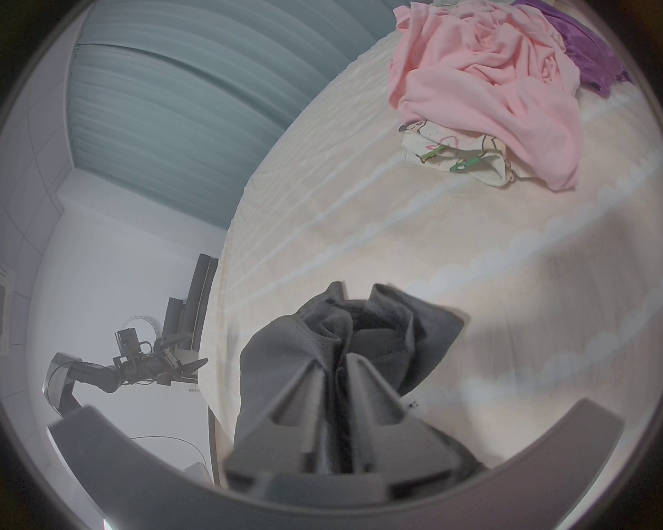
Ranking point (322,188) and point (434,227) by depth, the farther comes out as point (322,188).
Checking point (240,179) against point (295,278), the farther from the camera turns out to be point (240,179).
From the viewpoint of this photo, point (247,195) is 1.00 meters away.
